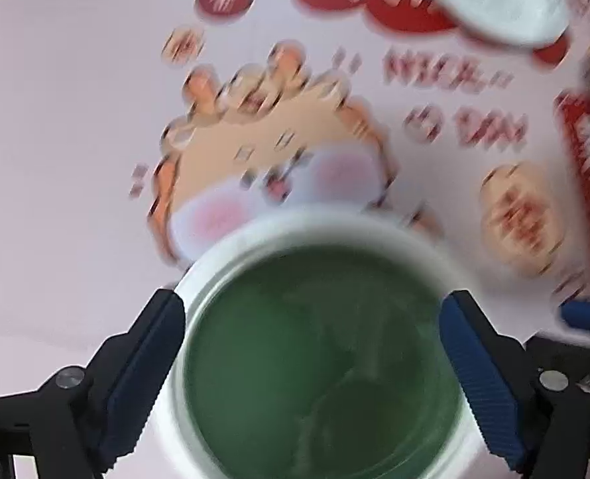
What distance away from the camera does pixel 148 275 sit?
27.1 cm

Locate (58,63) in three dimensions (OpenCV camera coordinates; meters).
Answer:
(-0.225, -0.157, 0.309)

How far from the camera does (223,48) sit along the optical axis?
1.044ft

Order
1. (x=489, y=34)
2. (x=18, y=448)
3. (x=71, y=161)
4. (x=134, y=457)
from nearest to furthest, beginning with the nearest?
(x=18, y=448) < (x=134, y=457) < (x=71, y=161) < (x=489, y=34)

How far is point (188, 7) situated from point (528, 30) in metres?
0.351

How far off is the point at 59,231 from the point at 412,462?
300 millimetres

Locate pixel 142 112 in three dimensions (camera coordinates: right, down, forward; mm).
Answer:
(-124, -99, 300)

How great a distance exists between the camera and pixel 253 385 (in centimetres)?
24.7

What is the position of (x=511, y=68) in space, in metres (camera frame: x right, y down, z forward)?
(0.213, -0.162, 0.332)

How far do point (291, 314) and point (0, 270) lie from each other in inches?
9.09

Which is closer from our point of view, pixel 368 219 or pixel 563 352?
pixel 563 352

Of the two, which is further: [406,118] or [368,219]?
[406,118]

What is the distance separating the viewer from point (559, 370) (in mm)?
140

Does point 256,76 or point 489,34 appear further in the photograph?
point 489,34

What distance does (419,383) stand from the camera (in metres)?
0.253

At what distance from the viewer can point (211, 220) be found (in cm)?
28.2

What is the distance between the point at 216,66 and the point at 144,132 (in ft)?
0.270

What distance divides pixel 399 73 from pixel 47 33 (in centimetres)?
35.0

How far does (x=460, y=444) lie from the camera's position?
0.771ft

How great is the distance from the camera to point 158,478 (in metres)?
0.237

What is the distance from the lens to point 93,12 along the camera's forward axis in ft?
1.068

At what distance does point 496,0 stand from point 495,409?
0.436m

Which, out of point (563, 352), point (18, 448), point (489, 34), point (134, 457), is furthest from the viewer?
point (489, 34)
